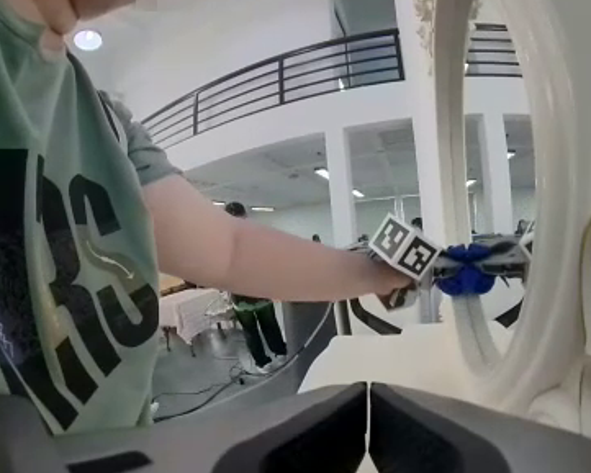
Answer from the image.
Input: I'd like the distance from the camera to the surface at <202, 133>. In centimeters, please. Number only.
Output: 336.9
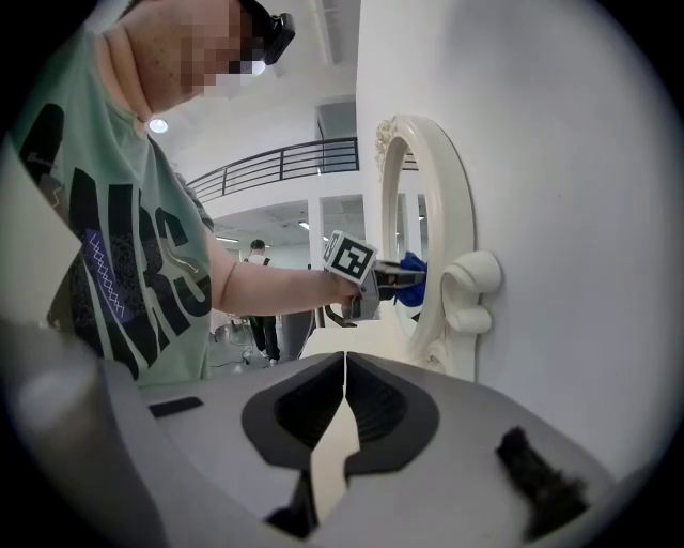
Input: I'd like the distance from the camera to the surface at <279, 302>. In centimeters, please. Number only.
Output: 31.1
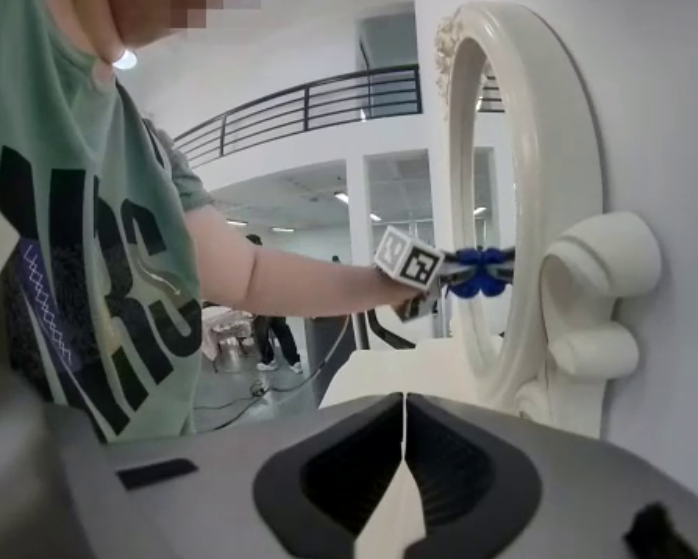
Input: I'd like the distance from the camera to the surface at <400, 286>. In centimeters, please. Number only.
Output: 39.0
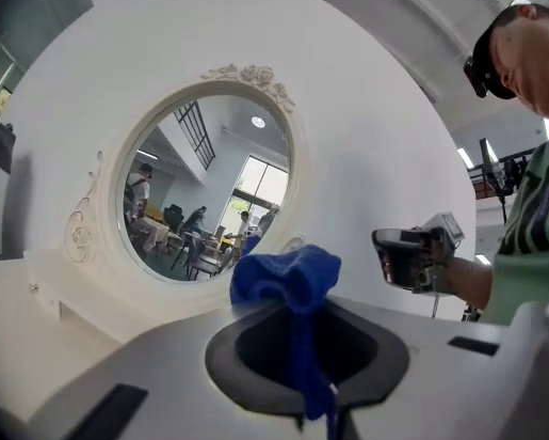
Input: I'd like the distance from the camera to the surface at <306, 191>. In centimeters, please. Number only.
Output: 40.8
